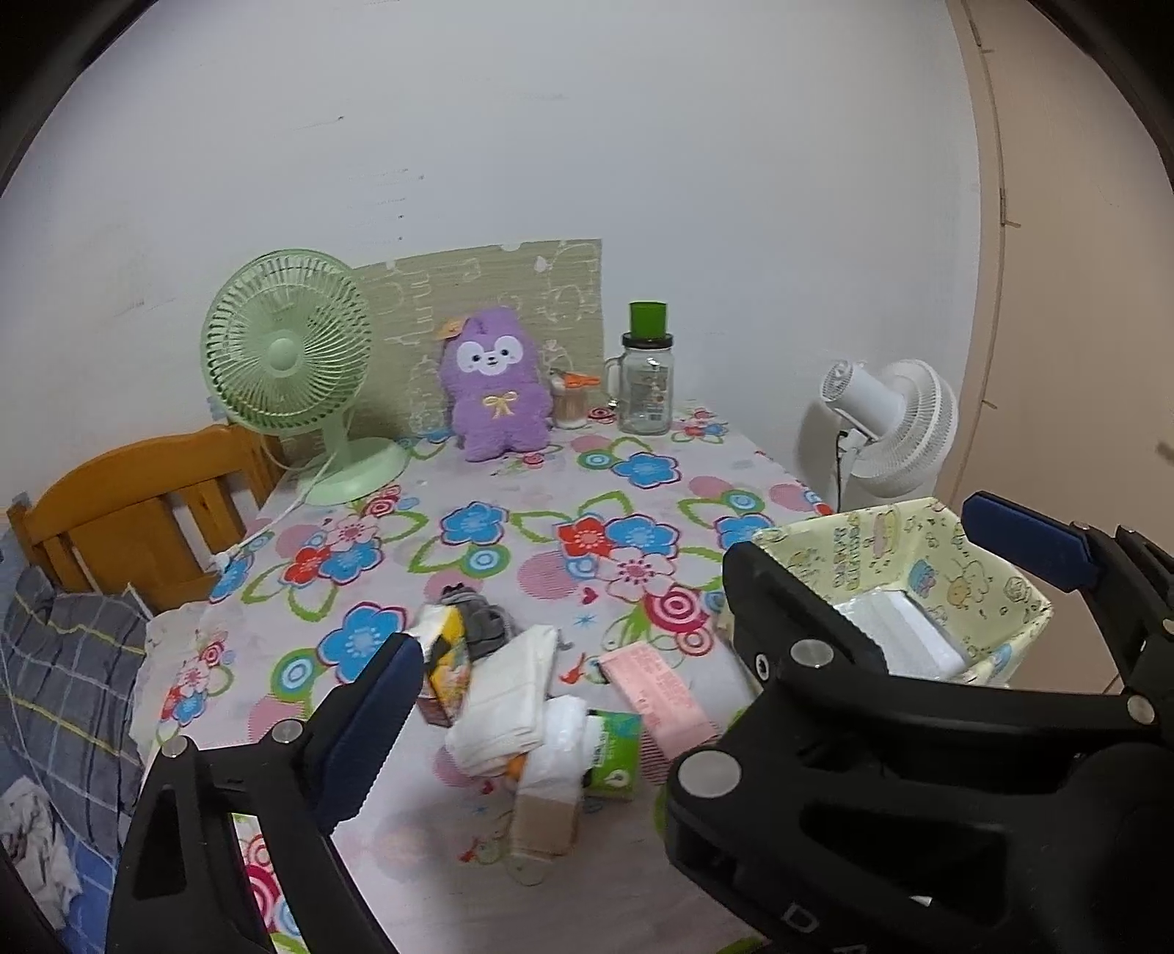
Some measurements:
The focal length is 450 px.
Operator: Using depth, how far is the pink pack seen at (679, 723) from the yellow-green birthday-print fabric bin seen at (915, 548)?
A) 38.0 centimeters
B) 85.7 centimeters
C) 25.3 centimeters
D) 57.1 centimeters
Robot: C) 25.3 centimeters
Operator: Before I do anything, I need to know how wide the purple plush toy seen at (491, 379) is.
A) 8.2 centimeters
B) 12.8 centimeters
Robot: B) 12.8 centimeters
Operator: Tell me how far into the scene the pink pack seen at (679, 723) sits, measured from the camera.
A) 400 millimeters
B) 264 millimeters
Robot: B) 264 millimeters
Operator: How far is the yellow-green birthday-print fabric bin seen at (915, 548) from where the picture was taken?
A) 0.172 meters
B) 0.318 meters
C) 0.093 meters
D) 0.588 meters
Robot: B) 0.318 meters
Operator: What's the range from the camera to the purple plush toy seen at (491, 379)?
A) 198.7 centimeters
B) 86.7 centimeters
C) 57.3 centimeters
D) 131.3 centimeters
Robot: C) 57.3 centimeters
